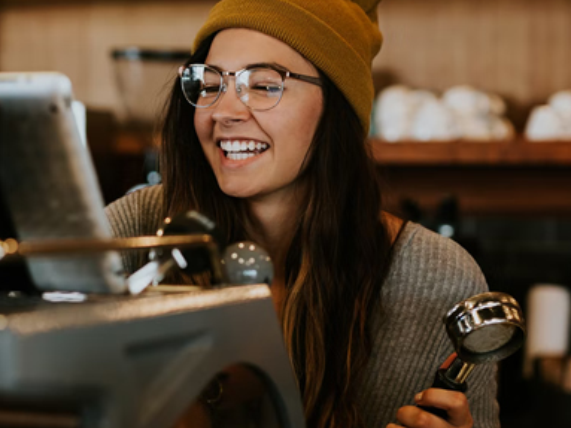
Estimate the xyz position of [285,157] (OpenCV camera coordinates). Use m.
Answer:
(0.00, -0.08, 1.59)

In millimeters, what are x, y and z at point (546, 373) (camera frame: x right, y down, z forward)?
(571, 350, 2478)

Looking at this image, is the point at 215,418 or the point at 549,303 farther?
the point at 549,303

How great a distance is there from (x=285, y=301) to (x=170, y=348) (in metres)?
0.80

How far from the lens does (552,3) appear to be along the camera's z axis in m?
2.89

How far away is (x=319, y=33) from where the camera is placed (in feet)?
5.14

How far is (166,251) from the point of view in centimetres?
97

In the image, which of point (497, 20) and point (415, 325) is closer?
point (415, 325)

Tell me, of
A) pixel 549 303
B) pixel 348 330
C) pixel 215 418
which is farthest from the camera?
pixel 549 303

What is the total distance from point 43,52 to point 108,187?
57 centimetres

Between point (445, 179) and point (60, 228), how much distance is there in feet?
7.03

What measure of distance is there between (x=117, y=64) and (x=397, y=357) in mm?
1650

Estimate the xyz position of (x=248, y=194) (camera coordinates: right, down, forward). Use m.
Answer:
(-0.05, -0.03, 1.60)

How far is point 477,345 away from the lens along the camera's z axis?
3.69 feet

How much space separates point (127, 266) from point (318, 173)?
305 millimetres

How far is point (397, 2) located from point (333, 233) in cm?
152

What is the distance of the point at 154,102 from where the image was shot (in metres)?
2.96

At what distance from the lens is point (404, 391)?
1.55m

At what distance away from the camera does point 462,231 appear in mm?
2984

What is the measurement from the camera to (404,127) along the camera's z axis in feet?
9.03

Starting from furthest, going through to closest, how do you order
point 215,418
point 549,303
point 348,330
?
point 549,303 > point 348,330 > point 215,418

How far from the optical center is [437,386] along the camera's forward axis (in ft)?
4.16

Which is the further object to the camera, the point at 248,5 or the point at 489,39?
the point at 489,39
